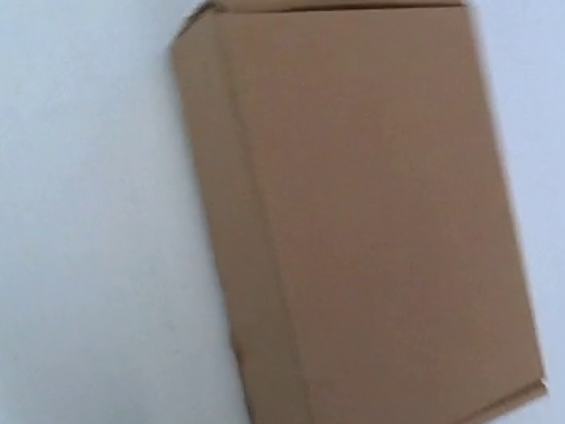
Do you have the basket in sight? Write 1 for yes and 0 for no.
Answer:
0
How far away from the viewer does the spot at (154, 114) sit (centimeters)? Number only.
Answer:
21.1
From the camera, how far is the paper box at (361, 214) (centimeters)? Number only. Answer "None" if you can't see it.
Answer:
19.3
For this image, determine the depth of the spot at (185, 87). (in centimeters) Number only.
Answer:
20.9
